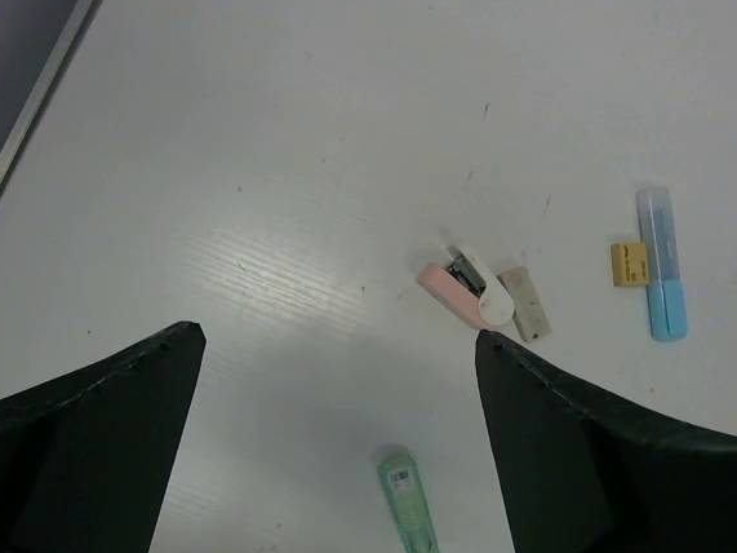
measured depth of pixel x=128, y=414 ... 10 cm
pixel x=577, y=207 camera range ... 39 cm
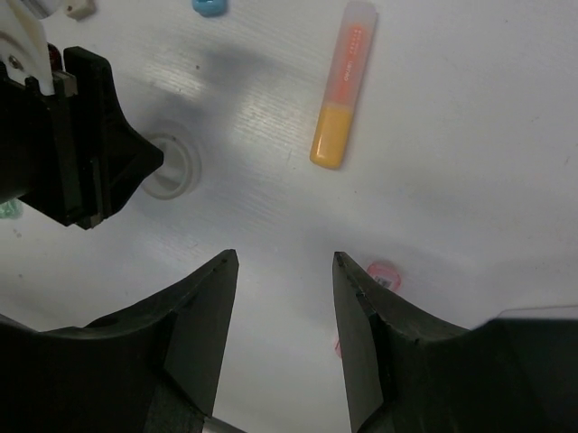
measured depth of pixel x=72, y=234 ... 31 cm
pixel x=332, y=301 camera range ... 29 cm
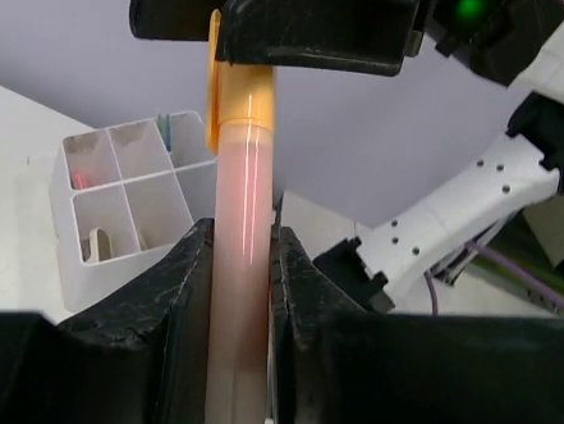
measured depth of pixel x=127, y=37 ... 68 cm
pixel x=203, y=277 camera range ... 10 cm
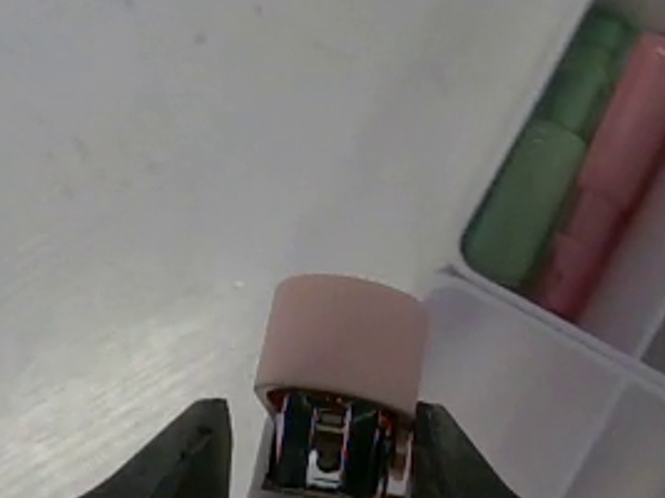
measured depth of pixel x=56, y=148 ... 31 cm
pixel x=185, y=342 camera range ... 31 cm
